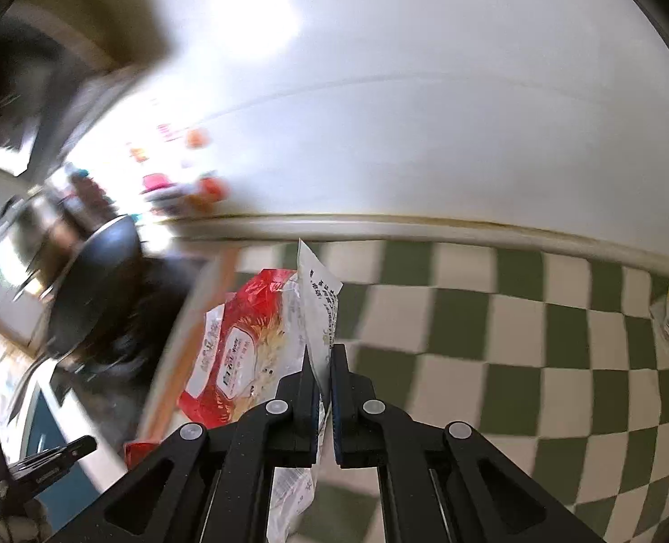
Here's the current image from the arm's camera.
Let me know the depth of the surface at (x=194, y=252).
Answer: About 51.6 centimeters
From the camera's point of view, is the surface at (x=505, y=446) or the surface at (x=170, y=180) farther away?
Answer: The surface at (x=170, y=180)
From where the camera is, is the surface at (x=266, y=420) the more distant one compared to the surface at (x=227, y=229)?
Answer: No
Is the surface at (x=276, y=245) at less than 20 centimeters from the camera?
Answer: No
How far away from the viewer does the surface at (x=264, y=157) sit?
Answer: About 36.3 centimeters
